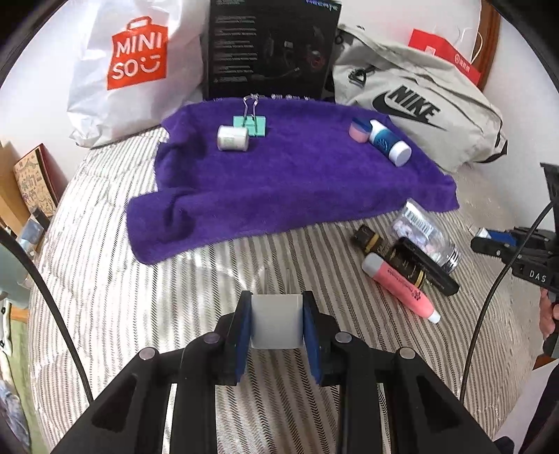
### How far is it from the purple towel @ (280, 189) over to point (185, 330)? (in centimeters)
11.9 centimeters

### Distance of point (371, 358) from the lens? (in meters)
0.063 meters

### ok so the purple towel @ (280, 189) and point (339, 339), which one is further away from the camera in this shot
The purple towel @ (280, 189)

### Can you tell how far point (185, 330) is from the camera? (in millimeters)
126 millimeters

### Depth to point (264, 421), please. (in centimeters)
9.8 centimeters

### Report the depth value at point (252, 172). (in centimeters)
21.0 centimeters

